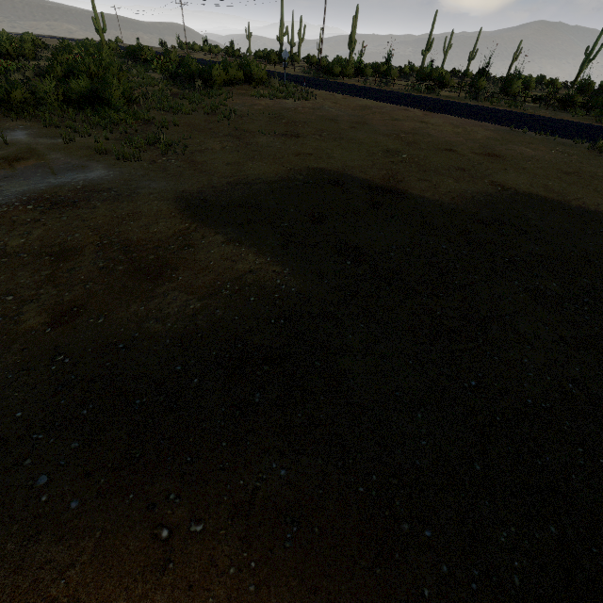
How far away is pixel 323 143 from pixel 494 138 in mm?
9181

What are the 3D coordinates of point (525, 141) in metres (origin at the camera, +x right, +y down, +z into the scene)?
(11.10, -7.92, 14.95)

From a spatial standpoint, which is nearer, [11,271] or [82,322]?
[82,322]

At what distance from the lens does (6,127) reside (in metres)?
12.6

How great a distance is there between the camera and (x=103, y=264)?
5.30 metres

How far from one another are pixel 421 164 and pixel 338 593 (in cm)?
1235

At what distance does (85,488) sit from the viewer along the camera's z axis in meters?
2.65

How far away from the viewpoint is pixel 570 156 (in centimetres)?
1314

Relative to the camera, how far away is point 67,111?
1528cm

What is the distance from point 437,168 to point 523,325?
834cm

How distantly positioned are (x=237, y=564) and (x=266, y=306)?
3.01m

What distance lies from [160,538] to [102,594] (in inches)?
17.1

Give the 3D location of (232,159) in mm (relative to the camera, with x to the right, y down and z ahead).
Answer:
(-2437, -4990, 10609)

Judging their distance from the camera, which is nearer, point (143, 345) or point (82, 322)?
point (143, 345)

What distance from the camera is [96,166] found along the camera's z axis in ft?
31.0

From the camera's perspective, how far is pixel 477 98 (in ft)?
88.2

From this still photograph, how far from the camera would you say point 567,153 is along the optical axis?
13570 millimetres

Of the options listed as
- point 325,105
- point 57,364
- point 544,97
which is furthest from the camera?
point 544,97

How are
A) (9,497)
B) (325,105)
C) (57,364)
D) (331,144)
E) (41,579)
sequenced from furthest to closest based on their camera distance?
(325,105), (331,144), (57,364), (9,497), (41,579)

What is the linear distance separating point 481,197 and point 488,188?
41.2 inches

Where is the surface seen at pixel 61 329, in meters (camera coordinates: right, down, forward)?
(-3.29, 0.38, 4.13)

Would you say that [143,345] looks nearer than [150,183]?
Yes

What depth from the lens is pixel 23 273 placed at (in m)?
5.02
